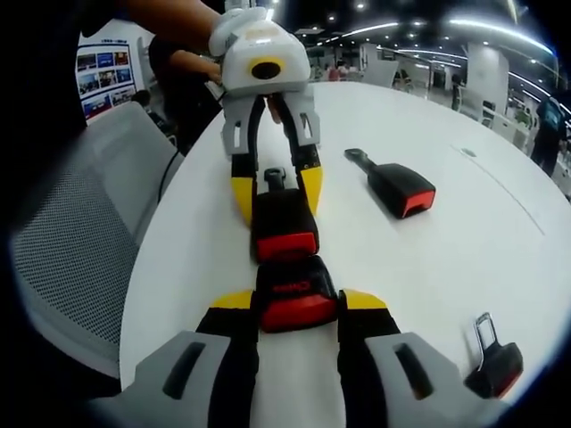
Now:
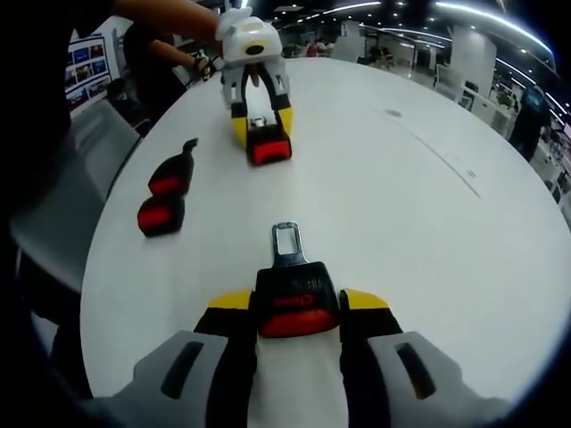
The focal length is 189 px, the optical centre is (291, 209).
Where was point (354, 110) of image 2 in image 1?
[437, 148]
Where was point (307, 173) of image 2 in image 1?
[450, 231]
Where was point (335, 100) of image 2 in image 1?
[413, 134]
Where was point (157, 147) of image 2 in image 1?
[212, 171]
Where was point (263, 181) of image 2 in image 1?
[417, 243]
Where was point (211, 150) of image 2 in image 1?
hidden
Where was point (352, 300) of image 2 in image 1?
on the gripper
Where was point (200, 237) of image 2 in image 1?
hidden
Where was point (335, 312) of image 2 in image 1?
on the gripper
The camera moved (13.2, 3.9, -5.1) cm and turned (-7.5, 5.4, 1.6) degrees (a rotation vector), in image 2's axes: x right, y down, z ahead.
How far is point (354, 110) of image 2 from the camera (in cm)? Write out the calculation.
In image 1: (437, 148)
Lens distortion: too large to triangulate
Estimated depth: about 33.7 cm
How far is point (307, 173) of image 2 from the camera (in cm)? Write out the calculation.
In image 1: (450, 231)
Lens distortion: too large to triangulate
Estimated depth: about 20.8 cm
